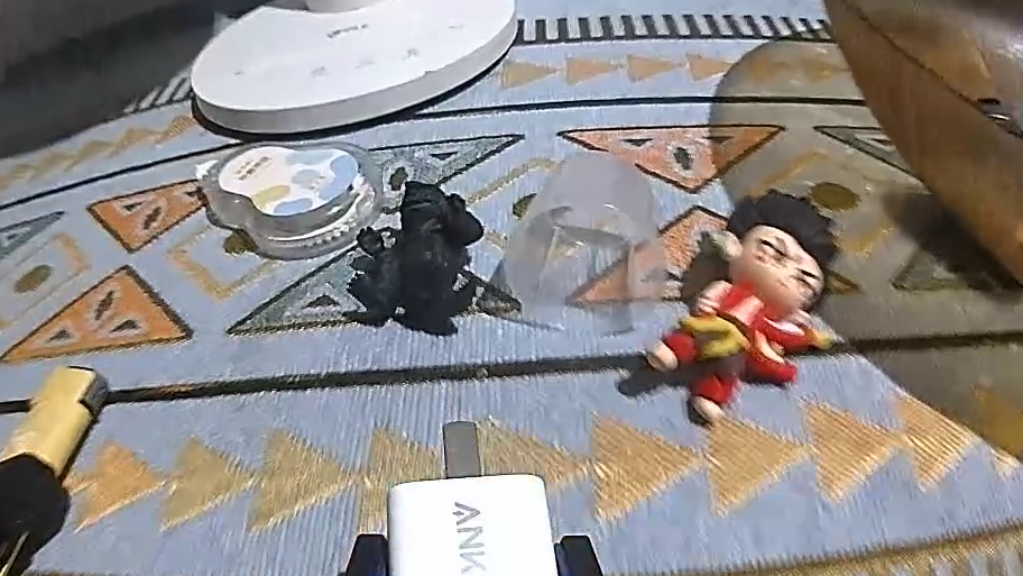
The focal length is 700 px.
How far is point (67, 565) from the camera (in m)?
0.155
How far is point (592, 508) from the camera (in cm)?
14.9
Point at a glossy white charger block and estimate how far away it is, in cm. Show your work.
Pixel: (475, 573)
Opposite edges: (390, 559), (554, 546)
Size in pixels = √((554 − 390)² + (559 − 546)²) = 165 px
Physical size ≈ 2.5 cm
Depth = focal length × physical size ÷ size in pixels = 700 × 2.5 ÷ 165 = 10.6 cm
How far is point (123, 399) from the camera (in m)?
0.189
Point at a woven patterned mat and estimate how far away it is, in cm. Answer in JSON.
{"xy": [346, 483], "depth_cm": 16.1}
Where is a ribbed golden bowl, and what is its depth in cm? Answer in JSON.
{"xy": [1019, 168], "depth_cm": 10.8}
